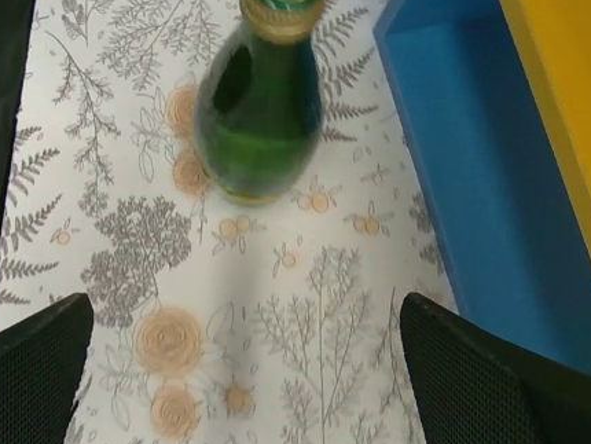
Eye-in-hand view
the spot at pixel (x=391, y=293) depth (from camera) = 344 mm
distance from camera to the spot at pixel (x=177, y=123) = 346 mm
range to the spot at pixel (x=553, y=395) = 81 mm
farther one between the spot at pixel (x=463, y=109) and the spot at pixel (x=439, y=373) = the spot at pixel (x=463, y=109)
the spot at pixel (x=344, y=311) depth estimate = 337 mm
the spot at pixel (x=261, y=428) observed depth = 315 mm
distance from the spot at pixel (x=344, y=311) to the spot at pixel (x=553, y=395) = 258 mm
